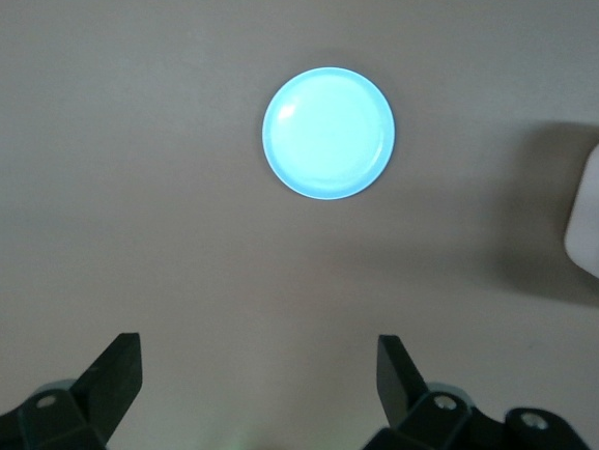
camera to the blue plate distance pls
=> 58.3 cm.
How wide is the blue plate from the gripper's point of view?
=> 18.9 cm.
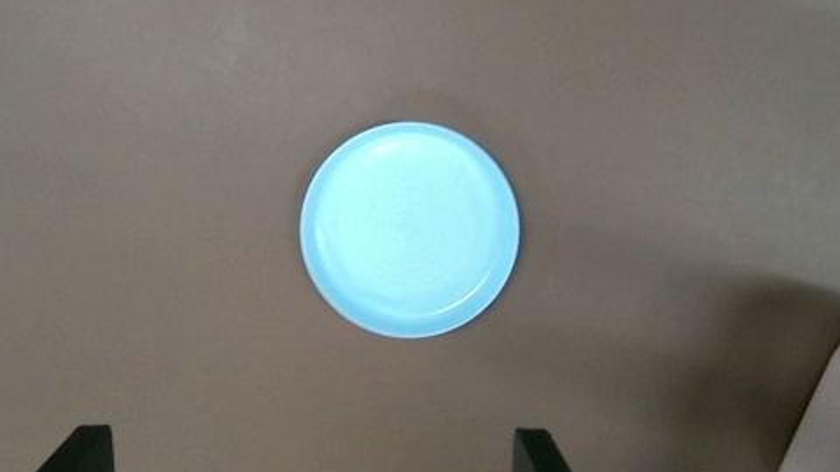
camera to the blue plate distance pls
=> 59.3 cm.
